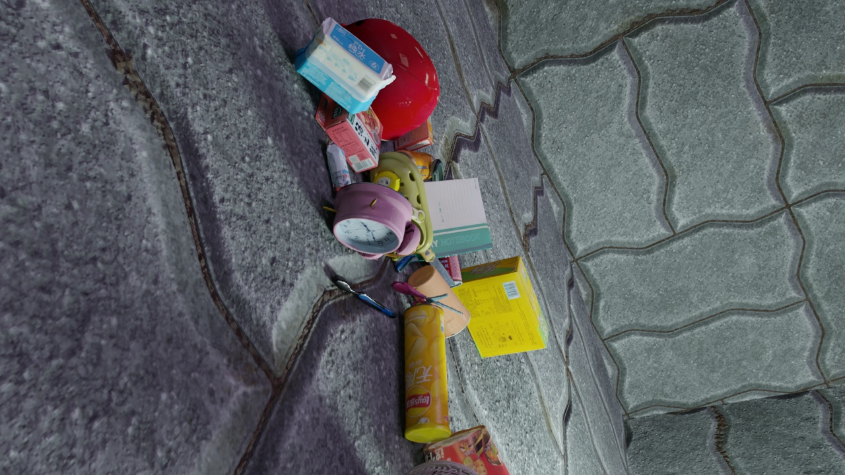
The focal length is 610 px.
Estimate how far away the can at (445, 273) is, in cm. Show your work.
Edge pixels: (433, 259), (458, 286)
Physical size parallel to the image plane ≈ 7.1 cm
Size in pixels = √((458 − 433)² + (286 − 259)²) = 37 px
Depth = focal length × physical size ÷ size in pixels = 610 × 7.1 ÷ 37 = 117.1 cm
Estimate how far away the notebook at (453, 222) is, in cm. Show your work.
Edge pixels: (453, 179), (462, 253)
Physical size parallel to the image plane ≈ 14.5 cm
Size in pixels = √((462 − 453)² + (253 − 179)²) = 75 px
Depth = focal length × physical size ÷ size in pixels = 610 × 14.5 ÷ 75 = 117.9 cm
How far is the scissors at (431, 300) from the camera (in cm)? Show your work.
Edge pixels: (391, 284), (462, 313)
Physical size parallel to the image plane ≈ 13.1 cm
Size in pixels = √((462 − 391)² + (313 − 284)²) = 77 px
Depth = focal length × physical size ÷ size in pixels = 610 × 13.1 ÷ 77 = 103.8 cm
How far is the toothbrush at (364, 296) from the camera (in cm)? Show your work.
Edge pixels: (332, 277), (393, 317)
Physical size parallel to the image plane ≈ 11.1 cm
Size in pixels = √((393 − 332)² + (317 − 277)²) = 73 px
Depth = focal length × physical size ÷ size in pixels = 610 × 11.1 ÷ 73 = 92.8 cm
